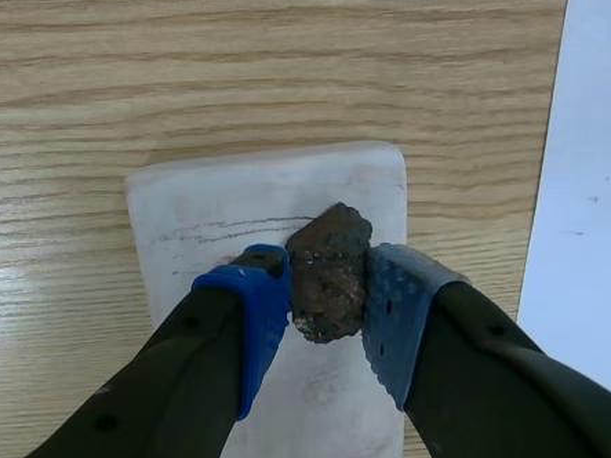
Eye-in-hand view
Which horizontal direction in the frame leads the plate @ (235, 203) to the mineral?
Right.
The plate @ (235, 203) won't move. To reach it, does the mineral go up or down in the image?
Up.
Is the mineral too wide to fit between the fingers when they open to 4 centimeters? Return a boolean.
False
